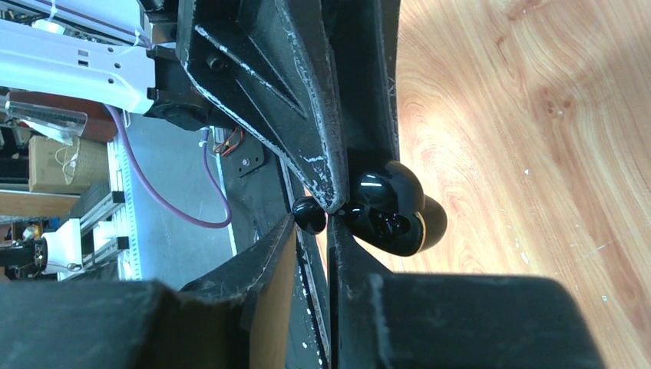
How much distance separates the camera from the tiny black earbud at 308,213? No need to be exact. 14 centimetres
